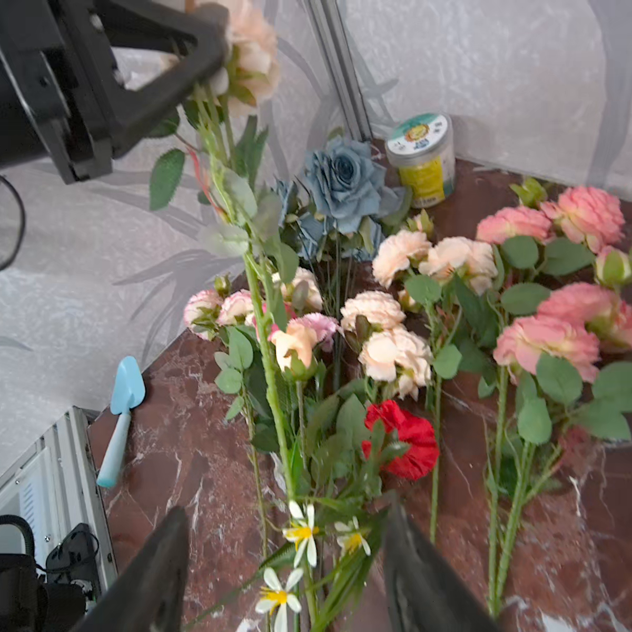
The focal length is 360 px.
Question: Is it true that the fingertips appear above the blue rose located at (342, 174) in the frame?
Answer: no

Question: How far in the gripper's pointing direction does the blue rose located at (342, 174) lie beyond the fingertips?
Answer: 377 mm

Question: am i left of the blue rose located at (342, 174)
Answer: yes

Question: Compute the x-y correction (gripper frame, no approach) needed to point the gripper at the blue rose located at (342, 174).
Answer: right: 66 mm, up: 43 mm

